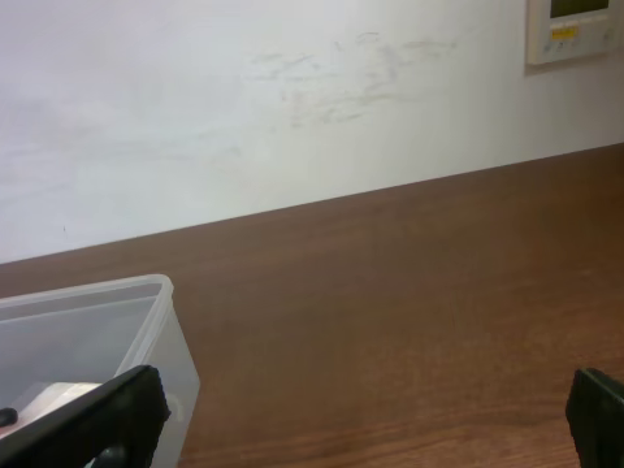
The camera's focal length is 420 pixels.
<question>How far in front of the tool tip does the container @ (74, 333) sit along the gripper's pointing direction, ignoring sideways offset?</question>
<answer>about 7.0 inches</answer>
<question>Would you say the container is left or right of the gripper?</question>
<answer>left</answer>
